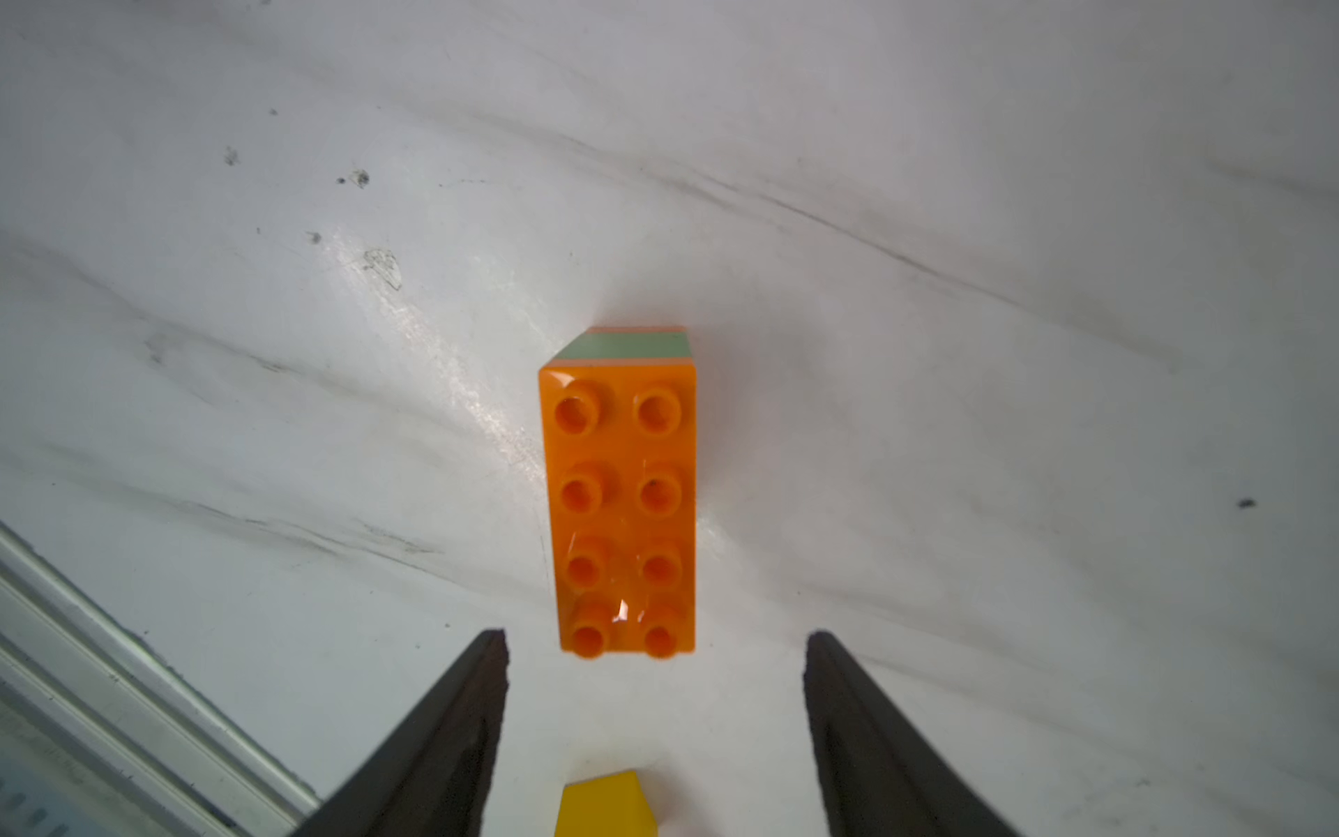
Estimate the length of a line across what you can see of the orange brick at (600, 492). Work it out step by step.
True span ≈ 2.9 cm
Edge pixels: (549, 493), (695, 492)
Span in pixels = sqrt((695 - 549)^2 + (493 - 492)^2) = 146 px
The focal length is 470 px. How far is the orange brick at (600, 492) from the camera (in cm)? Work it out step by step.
Depth = focal length * true span / span in pixels = 470 * 2.9 / 146 = 9.3 cm
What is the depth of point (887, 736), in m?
0.067
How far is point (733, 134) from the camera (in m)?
0.133
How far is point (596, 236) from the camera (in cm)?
14.1
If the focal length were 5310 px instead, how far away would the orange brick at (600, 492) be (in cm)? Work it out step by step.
Depth = focal length * true span / span in pixels = 5310 * 2.9 / 146 = 105.5 cm
